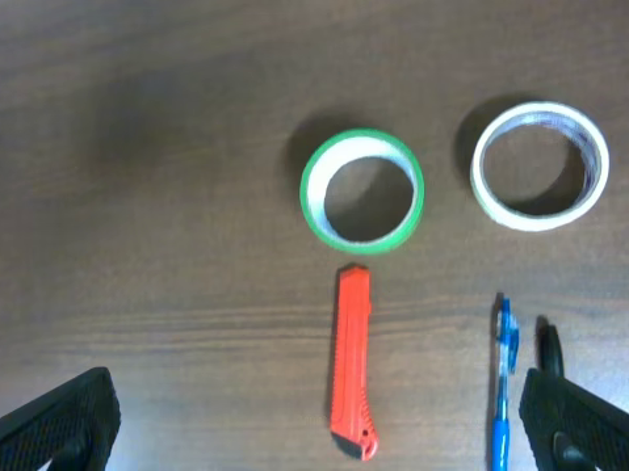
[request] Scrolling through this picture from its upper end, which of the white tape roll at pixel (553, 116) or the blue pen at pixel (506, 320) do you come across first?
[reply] the white tape roll
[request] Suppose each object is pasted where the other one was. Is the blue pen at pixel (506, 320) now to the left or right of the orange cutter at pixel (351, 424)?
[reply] left
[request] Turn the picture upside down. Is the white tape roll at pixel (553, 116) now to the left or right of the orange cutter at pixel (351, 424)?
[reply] left
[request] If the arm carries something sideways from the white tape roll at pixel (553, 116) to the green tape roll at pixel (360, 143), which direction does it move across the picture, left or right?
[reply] left
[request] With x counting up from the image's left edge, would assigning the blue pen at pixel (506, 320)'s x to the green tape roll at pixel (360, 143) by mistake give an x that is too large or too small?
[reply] too large
